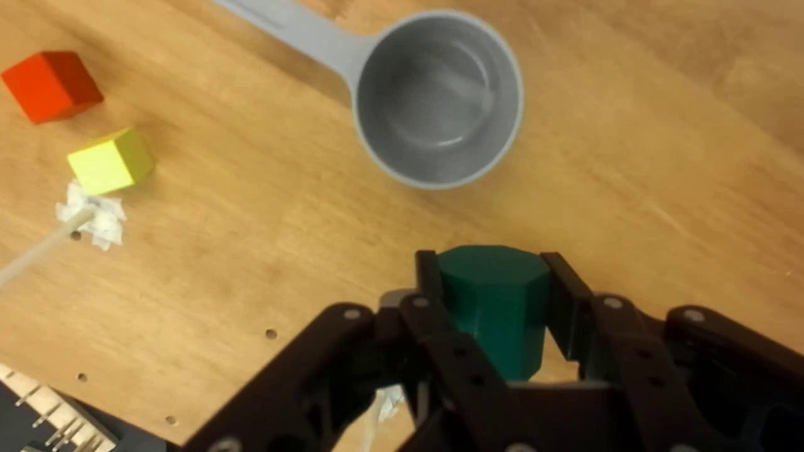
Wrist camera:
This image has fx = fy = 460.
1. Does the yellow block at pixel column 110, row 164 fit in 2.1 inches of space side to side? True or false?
True.
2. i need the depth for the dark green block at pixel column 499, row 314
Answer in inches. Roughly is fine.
It's roughly 6 inches from the lens.
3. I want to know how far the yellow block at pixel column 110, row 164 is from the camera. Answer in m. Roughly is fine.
Close to 0.29 metres.
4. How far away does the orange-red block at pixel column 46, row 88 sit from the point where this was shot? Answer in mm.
272 millimetres, roughly.
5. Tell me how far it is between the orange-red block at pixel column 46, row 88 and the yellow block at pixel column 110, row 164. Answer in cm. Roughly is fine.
They're about 5 centimetres apart.
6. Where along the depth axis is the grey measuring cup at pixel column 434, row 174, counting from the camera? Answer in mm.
Roughly 257 millimetres from the viewpoint.
